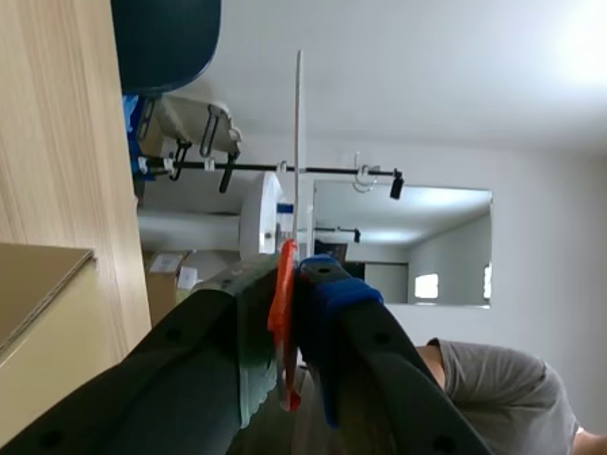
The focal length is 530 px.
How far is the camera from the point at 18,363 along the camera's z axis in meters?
0.14

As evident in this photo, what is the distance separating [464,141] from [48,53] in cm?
208.6

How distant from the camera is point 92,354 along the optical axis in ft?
0.60

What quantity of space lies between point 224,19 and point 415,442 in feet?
5.26

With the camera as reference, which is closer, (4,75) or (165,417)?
(165,417)

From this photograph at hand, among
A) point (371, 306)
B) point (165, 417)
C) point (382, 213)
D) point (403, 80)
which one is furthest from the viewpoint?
point (382, 213)

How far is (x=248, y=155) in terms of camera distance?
2366mm

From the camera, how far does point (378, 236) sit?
2.69 meters

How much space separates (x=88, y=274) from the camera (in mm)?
177

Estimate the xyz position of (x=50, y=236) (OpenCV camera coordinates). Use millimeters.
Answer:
(-169, 6, 368)

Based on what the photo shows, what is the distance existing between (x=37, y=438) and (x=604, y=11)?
1.60 metres

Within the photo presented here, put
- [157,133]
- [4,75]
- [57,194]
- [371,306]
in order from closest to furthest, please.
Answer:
[371,306] → [4,75] → [57,194] → [157,133]

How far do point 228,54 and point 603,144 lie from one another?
5.125 feet

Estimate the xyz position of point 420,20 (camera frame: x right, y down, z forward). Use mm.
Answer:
(320, -563, 1452)

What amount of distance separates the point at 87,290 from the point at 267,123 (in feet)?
6.89

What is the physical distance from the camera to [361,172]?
1786mm

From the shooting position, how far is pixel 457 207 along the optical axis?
2407 millimetres

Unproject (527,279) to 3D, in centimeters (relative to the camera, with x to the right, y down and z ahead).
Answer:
(97.8, 22.7, 224.0)

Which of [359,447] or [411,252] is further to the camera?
[411,252]

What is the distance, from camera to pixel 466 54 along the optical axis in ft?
5.24

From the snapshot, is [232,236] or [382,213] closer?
[232,236]

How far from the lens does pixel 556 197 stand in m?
2.27

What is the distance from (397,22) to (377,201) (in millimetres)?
1078
